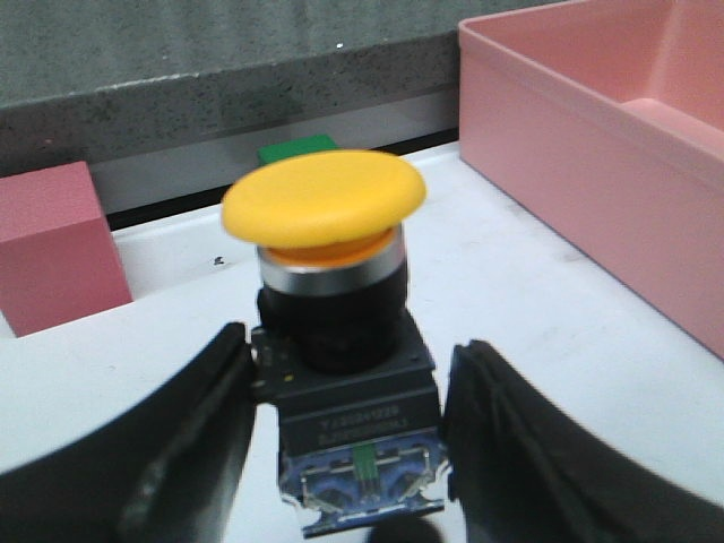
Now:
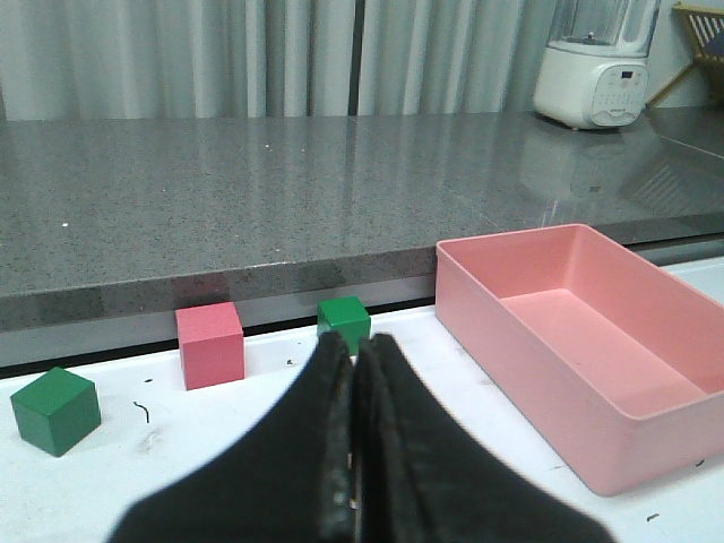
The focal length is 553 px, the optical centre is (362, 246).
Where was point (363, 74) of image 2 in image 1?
out of view
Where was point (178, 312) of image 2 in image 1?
out of view
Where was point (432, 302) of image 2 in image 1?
[453, 137]
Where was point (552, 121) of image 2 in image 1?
out of view
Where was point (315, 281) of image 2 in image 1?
[245, 111]
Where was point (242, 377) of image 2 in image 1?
[128, 298]
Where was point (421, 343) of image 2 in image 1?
[445, 203]
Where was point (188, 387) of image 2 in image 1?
[15, 330]
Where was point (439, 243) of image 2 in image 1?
[465, 23]
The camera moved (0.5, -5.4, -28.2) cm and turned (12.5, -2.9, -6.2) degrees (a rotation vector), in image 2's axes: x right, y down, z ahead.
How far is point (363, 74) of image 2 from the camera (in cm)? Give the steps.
Same point in image 1: out of view, so can't triangulate
Depth by eye ≈ 118.7 cm
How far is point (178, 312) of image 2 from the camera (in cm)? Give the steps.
Same point in image 1: out of view, so can't triangulate
Depth by eye ≈ 58.1 cm
